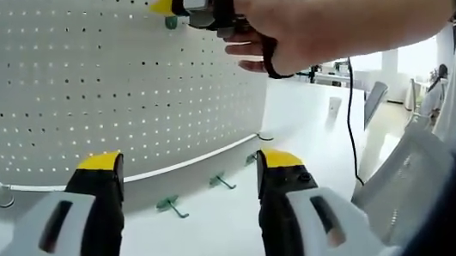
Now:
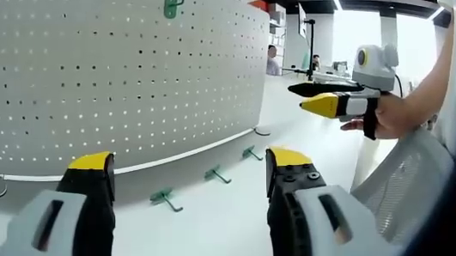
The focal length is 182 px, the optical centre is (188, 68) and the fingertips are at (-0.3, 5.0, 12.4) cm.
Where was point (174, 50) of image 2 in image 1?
[177, 60]
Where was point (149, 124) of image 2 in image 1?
[154, 133]
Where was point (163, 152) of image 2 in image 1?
[168, 160]
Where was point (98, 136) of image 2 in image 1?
[104, 146]
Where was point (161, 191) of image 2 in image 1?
[167, 198]
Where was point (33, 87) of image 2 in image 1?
[38, 100]
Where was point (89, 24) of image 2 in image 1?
[92, 37]
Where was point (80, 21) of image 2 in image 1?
[83, 35]
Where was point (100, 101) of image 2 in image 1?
[106, 113]
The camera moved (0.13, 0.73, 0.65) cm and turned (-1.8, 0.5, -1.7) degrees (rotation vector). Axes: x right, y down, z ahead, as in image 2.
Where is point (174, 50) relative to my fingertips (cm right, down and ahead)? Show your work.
In image 1: (177, 60)
Lens distortion: small
With the camera's turn undone = (177, 60) rotated by (1.8, -0.5, 1.7) degrees = (176, 54)
Parallax in y = 54 - 50 = 4 px, too small to triangulate
Depth by eye ~ 33.2 cm
Right of the camera = (x - centre x) * depth / focal length = (174 - 188) * 33.2 / 182 = -2.6 cm
Down from the camera = (y - centre y) * depth / focal length = (50 - 68) * 33.2 / 182 = -3.3 cm
Offset = (right, down, depth) - fingertips = (-2.6, -3.3, 33.2) - (-0.3, 5.0, 12.4) = (-2.3, -8.3, 20.8) cm
Would closing now pinch that exact spot? no
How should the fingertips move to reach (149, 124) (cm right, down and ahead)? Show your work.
In image 1: (154, 133)
Lens distortion: small
With the camera's turn undone = (154, 133) rotated by (1.8, -0.5, 1.7) degrees = (151, 126)
Parallax in x = 151 - 149 = 2 px, too small to triangulate
Depth by eye ~ 32.1 cm
Right of the camera ~ -7.1 cm
Down from the camera ~ 10.2 cm
Offset = (right, down, depth) - fingertips = (-7.1, 10.2, 32.1) - (-0.3, 5.0, 12.4) = (-6.8, 5.2, 19.7) cm
Would closing now pinch that exact spot? no
